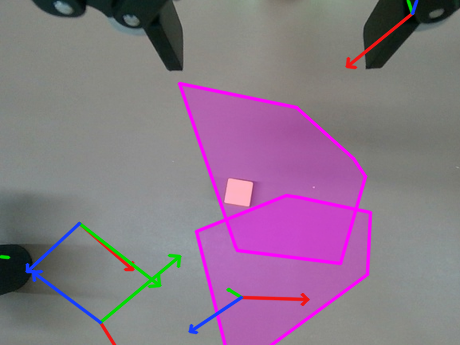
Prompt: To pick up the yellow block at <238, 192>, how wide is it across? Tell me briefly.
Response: About 2.2 inches across.

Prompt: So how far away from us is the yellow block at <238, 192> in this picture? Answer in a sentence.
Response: It's 24.0 inches away.

